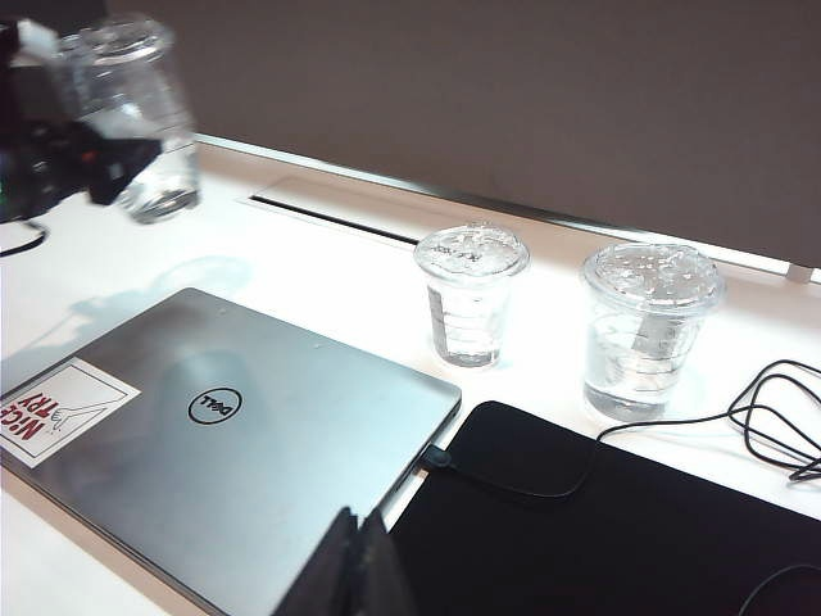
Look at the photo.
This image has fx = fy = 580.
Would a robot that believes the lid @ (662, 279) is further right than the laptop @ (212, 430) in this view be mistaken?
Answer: no
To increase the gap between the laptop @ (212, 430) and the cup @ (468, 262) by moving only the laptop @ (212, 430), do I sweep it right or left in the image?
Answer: left
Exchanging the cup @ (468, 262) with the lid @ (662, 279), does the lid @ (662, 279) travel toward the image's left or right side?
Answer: left
